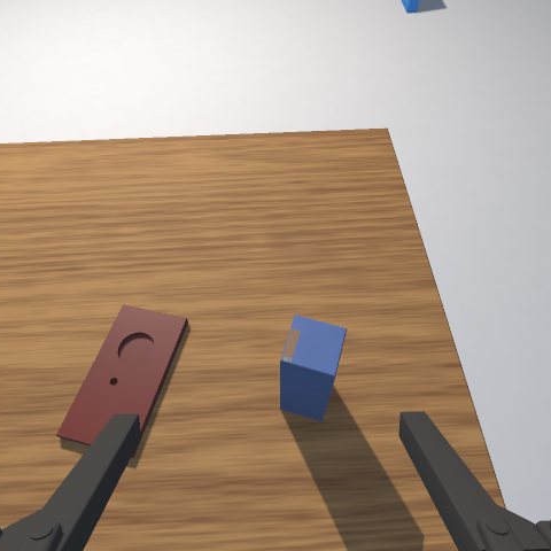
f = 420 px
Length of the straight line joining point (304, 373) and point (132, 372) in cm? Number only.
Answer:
18.2
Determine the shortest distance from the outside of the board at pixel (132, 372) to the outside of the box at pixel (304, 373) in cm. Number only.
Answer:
11.0
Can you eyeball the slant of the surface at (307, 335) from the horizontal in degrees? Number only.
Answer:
0
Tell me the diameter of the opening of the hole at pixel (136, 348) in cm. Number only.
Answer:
3.5
